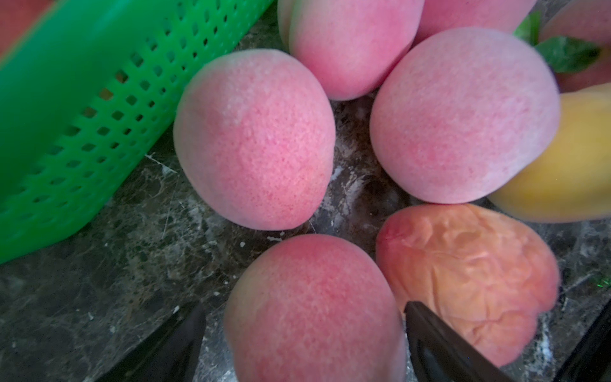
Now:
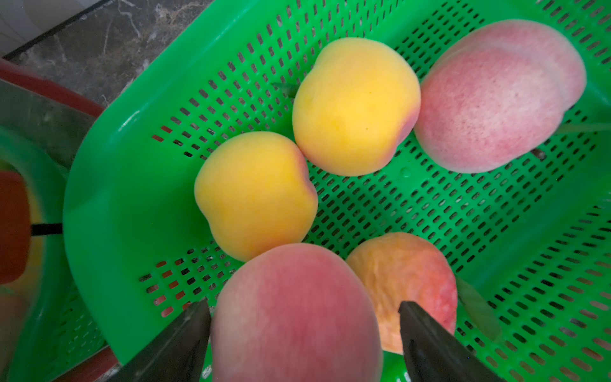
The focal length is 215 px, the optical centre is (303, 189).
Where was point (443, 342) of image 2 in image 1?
on the gripper
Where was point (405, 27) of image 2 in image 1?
out of view
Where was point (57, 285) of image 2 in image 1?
out of view
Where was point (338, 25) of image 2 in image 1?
out of view
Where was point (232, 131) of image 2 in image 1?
out of view
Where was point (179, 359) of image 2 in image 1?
on the gripper
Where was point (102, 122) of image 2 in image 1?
out of view
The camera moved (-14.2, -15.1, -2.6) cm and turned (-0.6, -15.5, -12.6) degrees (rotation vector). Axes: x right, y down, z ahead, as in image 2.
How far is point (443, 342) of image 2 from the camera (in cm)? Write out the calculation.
Same point in image 1: it moves with the camera, so can't triangulate
Depth by eye ≈ 6.9 cm
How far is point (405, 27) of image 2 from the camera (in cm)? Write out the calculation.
Same point in image 1: out of view, so can't triangulate
Depth by eye ≈ 19.0 cm
